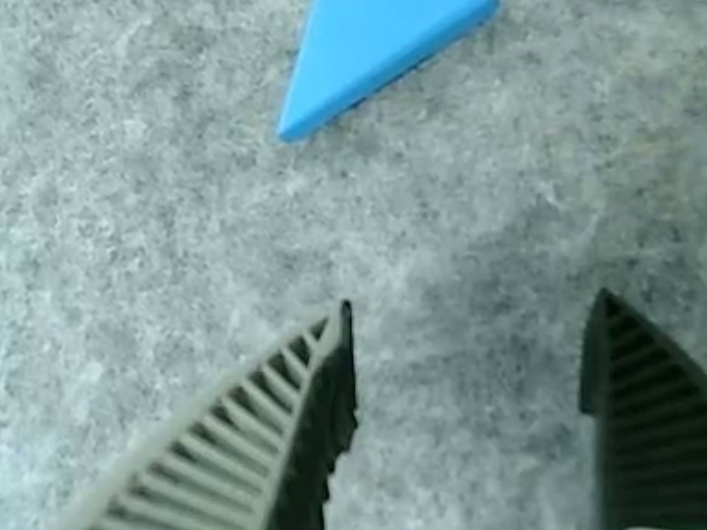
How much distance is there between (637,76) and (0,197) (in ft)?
0.421

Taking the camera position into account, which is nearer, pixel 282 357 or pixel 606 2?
pixel 282 357

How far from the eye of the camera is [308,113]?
0.493 ft

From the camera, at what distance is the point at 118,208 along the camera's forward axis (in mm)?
168

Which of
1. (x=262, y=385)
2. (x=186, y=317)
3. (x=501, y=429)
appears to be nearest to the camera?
(x=262, y=385)

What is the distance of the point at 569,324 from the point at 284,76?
0.234 feet

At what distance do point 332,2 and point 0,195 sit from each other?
8.1 cm

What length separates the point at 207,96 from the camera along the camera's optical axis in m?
0.164

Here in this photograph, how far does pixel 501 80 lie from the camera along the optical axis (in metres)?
0.146

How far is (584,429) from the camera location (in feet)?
0.446

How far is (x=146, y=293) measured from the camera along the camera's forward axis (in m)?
0.164

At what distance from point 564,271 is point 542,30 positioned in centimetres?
4.3

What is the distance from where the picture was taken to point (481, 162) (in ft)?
0.477

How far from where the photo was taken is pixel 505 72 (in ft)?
0.478

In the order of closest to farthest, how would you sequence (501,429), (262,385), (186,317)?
(262,385)
(501,429)
(186,317)

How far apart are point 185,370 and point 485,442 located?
0.188 feet

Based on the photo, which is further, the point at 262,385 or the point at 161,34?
the point at 161,34

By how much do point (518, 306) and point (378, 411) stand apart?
31mm

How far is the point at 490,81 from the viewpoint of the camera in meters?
0.146

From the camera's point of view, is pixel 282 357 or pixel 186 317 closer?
pixel 282 357

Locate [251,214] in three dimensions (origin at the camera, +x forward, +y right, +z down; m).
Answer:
(0.159, -0.019, -0.010)

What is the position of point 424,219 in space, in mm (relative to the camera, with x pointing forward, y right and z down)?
(148, 13, -8)

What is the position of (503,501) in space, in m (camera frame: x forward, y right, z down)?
(0.139, 0.025, 0.039)
